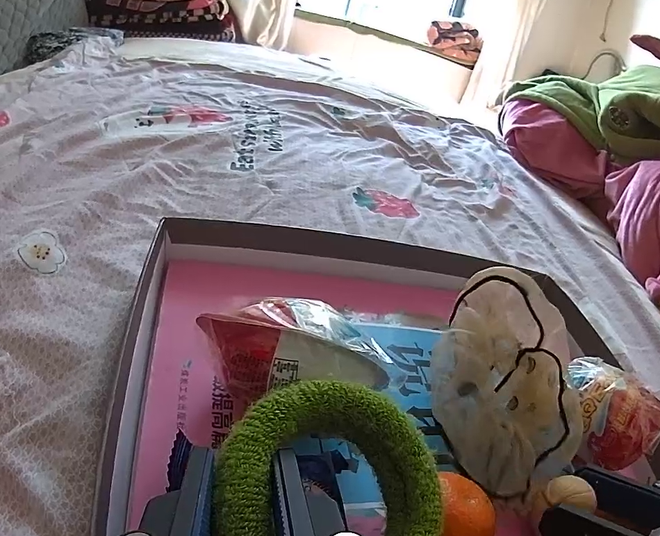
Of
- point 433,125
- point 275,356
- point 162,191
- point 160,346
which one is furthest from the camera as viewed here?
point 433,125

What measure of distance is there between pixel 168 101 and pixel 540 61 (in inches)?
120.69

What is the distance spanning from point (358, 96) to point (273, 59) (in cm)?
64.2

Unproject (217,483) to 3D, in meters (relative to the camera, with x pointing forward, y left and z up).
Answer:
(0.098, 0.028, -0.056)

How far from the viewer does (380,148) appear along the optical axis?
0.586m

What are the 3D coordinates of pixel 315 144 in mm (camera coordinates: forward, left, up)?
(521, 13, 154)

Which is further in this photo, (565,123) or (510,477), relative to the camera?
(565,123)

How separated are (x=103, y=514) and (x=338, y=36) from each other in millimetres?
2940

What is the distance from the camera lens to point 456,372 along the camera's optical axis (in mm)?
189

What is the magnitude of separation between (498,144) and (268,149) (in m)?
0.634

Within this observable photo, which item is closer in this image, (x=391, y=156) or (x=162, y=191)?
(x=162, y=191)

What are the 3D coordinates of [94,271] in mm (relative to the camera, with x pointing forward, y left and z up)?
(227, 137, 2)

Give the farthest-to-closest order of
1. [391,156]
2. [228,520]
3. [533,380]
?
[391,156], [533,380], [228,520]

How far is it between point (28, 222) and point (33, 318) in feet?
0.311

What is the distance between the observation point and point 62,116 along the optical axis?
0.418 metres

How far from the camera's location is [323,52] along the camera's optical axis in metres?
2.580

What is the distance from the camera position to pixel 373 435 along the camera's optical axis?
12.3 centimetres

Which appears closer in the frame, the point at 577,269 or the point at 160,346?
the point at 160,346

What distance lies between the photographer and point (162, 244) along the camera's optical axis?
0.240 metres

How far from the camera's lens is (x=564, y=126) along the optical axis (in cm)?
85.0

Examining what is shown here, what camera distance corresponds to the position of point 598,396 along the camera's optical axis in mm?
193

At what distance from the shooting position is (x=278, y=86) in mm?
752

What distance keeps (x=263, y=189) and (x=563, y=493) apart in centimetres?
32.9
